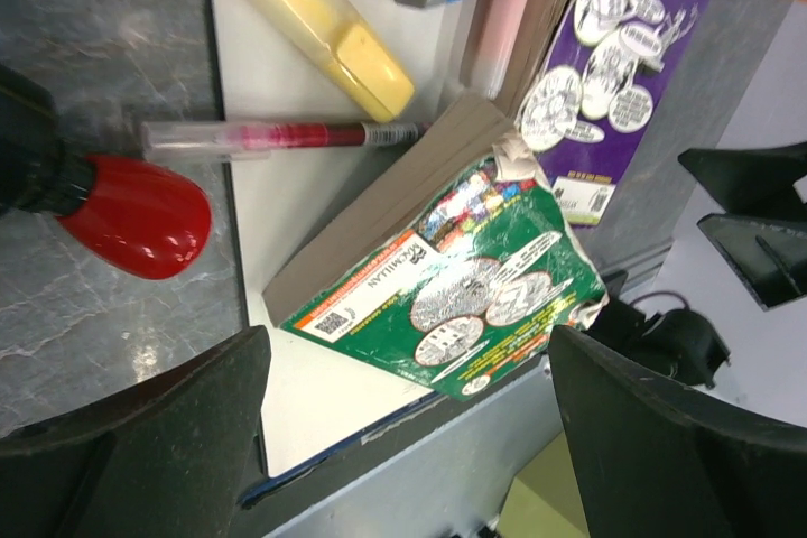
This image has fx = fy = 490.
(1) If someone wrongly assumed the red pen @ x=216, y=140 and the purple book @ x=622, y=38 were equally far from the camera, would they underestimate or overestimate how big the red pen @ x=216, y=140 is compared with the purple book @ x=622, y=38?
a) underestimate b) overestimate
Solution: b
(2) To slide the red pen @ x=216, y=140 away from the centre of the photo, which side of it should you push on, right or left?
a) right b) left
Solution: a
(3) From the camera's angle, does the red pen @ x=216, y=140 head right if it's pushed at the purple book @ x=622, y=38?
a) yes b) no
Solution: a
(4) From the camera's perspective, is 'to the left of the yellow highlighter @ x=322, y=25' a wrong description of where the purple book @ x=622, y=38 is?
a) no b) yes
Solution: b
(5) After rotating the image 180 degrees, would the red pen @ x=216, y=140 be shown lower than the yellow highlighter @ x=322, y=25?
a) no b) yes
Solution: a
